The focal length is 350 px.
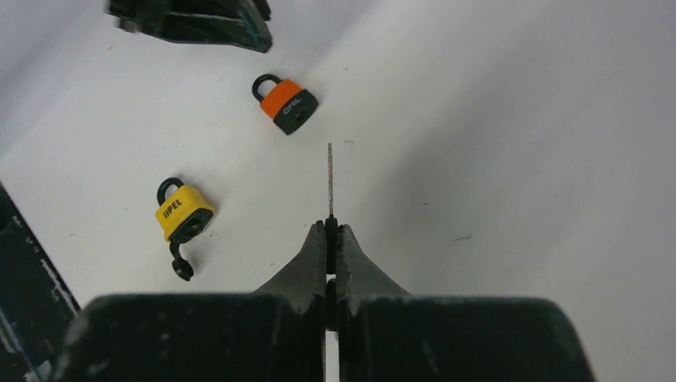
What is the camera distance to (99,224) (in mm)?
365

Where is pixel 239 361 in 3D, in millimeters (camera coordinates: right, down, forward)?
(-9, 15, 31)

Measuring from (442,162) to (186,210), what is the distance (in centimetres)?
24.0

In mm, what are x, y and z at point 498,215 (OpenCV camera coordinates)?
(139, 20, 295)

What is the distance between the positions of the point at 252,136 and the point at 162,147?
105 millimetres

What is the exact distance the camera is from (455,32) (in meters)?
0.344

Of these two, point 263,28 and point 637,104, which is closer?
point 263,28

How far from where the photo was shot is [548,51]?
1.055ft

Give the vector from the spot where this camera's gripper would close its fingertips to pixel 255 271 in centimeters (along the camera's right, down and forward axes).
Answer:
(-7.4, 5.8, 17.1)

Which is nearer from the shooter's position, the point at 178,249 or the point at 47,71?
the point at 178,249

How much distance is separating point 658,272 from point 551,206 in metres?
0.087

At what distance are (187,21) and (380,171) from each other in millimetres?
194

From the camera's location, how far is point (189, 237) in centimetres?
33.0

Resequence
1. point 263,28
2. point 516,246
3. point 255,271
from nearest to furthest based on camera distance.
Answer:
point 263,28, point 516,246, point 255,271

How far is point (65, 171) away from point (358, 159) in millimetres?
336

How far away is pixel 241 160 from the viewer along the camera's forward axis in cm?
35.2

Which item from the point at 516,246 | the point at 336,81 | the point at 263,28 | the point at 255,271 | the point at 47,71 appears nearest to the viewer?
the point at 263,28

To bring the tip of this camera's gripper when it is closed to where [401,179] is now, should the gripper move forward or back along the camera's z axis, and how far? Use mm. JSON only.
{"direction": "forward", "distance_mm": 168}

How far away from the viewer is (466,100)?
0.324m

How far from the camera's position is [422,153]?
1.049 ft

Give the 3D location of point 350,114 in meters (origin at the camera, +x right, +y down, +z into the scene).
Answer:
(0.014, -0.078, 0.343)

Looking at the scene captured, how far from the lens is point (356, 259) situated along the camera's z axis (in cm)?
10.2

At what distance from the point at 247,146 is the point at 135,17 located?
0.172 metres

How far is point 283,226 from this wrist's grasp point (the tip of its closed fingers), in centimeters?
18.4

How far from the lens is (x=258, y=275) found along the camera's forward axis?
1.048 ft

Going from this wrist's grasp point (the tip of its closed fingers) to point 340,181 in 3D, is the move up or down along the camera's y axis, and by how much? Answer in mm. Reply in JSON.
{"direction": "up", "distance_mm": 27}

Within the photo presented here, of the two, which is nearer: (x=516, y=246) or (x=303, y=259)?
(x=303, y=259)
